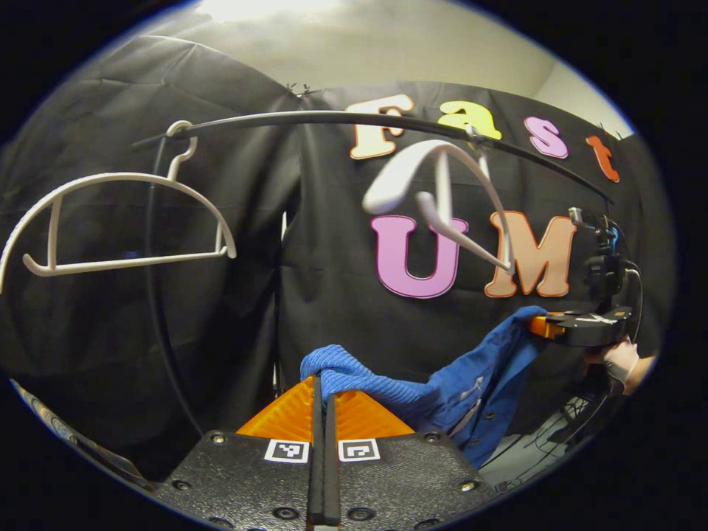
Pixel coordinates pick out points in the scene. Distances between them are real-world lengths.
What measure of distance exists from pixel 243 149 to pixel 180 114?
24.6cm

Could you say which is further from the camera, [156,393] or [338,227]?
[338,227]

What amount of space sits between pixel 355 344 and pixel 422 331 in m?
0.23

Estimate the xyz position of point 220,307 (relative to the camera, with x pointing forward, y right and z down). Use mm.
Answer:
(549, -353, 127)

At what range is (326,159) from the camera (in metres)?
0.80

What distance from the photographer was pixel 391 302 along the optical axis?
2.315ft

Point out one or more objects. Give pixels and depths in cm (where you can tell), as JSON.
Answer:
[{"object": "blue garment", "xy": [442, 391]}, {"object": "black rail", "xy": [310, 116], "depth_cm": 18.8}]

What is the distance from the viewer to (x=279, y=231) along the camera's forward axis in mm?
783

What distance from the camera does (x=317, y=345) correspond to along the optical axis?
2.580ft

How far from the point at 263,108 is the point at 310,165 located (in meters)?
0.32

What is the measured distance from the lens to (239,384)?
0.61 m

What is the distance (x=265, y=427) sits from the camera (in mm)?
70

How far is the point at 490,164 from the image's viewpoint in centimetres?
59.1

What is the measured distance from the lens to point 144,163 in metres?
0.29

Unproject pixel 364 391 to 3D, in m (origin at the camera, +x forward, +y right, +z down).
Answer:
(0.117, 0.008, 0.081)

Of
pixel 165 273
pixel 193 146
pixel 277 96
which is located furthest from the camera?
pixel 277 96

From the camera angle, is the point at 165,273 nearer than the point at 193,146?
No

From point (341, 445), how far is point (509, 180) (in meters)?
0.80
